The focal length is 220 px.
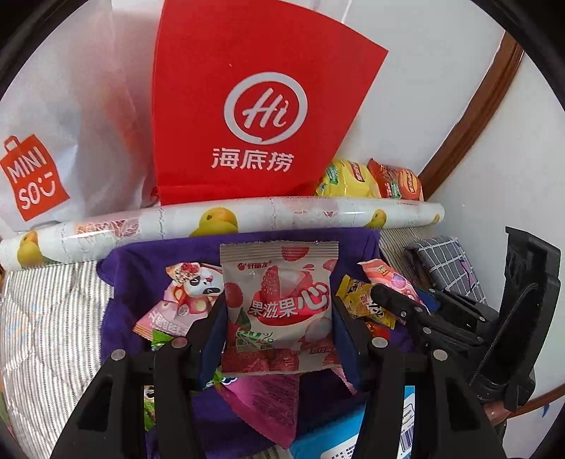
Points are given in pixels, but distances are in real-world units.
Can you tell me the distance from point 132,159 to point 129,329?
18.3cm

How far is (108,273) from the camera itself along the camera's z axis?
0.583 feet

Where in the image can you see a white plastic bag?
(53, 117)

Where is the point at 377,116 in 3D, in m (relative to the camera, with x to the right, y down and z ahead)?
(0.198, -0.258, 0.346)

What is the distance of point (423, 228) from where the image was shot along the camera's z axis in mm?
453

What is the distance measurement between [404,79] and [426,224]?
32.9cm

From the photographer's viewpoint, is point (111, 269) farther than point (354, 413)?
Yes

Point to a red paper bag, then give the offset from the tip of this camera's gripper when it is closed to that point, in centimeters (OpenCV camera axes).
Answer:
[261, 105], offset (-1.6, -17.0, 4.8)

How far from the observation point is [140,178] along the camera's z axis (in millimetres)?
222

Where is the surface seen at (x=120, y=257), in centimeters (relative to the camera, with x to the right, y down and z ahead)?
(-15.4, 1.2, 17.1)

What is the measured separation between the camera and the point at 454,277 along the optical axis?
32.9 centimetres

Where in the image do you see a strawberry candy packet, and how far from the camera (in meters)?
[278, 300], 0.106 meters

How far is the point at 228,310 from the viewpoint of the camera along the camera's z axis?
10.4cm

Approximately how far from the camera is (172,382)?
0.174 ft

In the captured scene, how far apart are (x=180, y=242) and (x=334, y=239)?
0.19 metres

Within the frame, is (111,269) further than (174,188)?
No

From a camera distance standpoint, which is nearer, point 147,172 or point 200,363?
point 200,363

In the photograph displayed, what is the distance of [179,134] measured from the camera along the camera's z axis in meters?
0.18

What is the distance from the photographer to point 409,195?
0.45 metres

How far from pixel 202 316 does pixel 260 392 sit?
0.248 feet
